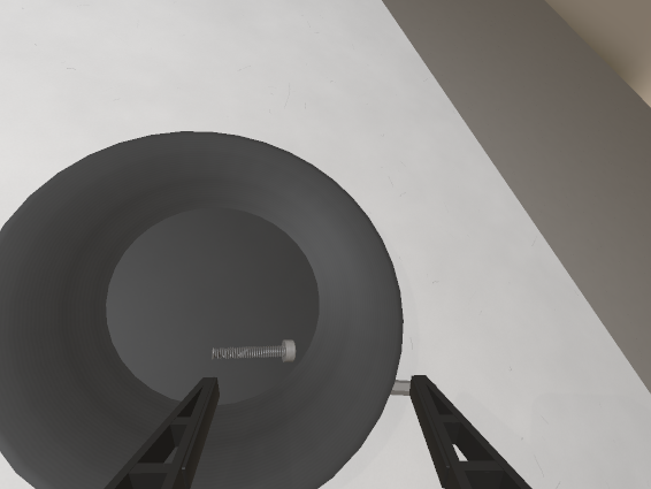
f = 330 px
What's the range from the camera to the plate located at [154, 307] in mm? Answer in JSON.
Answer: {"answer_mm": 145}
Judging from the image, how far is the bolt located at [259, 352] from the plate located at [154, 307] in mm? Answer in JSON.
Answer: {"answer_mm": 51}
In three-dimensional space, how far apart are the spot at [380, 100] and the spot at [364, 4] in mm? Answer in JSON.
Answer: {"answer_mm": 160}
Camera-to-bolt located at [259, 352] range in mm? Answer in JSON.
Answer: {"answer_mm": 145}
